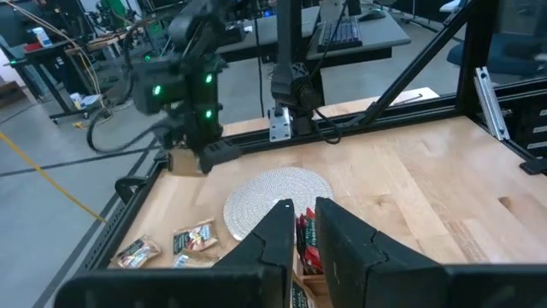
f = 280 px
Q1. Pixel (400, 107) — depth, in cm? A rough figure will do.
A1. 66

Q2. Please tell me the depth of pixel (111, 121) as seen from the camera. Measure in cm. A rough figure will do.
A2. 359

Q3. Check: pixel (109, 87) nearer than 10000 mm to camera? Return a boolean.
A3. True

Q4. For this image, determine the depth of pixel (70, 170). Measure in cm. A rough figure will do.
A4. 272

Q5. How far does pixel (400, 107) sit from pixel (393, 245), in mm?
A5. 662

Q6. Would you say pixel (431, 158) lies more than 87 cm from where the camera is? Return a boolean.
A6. False

